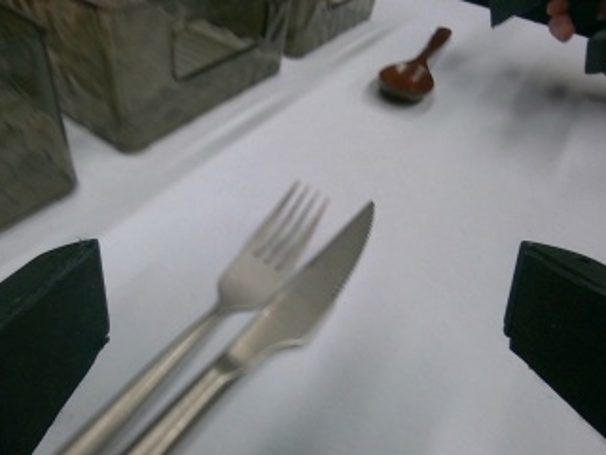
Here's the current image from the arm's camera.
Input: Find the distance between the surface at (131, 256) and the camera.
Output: 17.5 cm
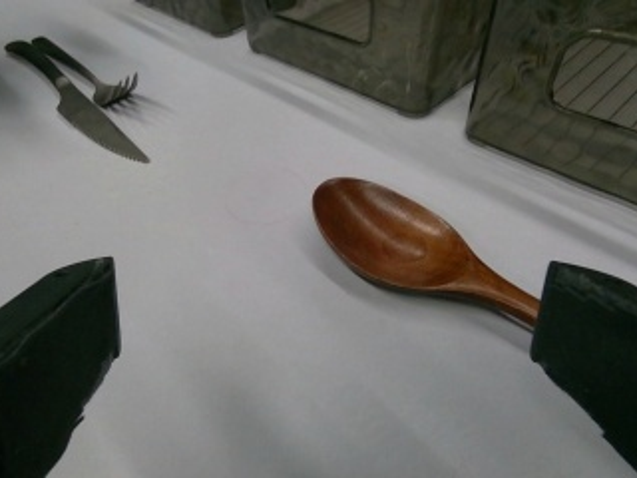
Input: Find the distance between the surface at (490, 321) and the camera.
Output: 15.4 cm
